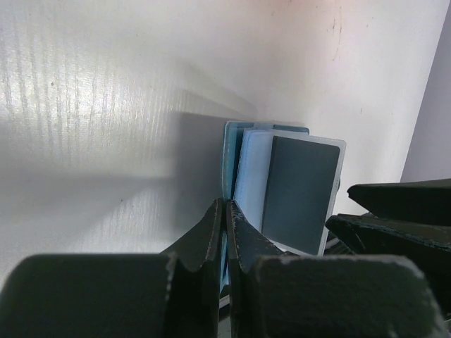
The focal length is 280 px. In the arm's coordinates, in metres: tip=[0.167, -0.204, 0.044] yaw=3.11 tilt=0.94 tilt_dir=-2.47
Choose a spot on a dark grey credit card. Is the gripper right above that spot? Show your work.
Dark grey credit card: at (300, 193)
Going straight down, the gripper lands at: (185, 188)
Error right in the image ≈ 0.069 m
Error up in the image ≈ -0.013 m
Image right, in the arm's axes = (cos(yaw), sin(yaw)) = (cos(3.11), sin(3.11)) = (-1.000, 0.032)
Image up, in the arm's axes = (-sin(yaw), cos(yaw)) = (-0.032, -1.000)
Move = error right * image right + error up * image up = 0.069 * (-1.000, 0.032) + (-0.013) * (-0.032, -1.000) = (-0.069, 0.015) m
Target = tip + move = (0.167, -0.204) + (-0.069, 0.015) = (0.098, -0.189) m
Distance to move = sqrt((-0.069)^2 + 0.015^2) = 0.071 m
Lined up (within 0.02 m)? 0.071 >= 0.02, so no
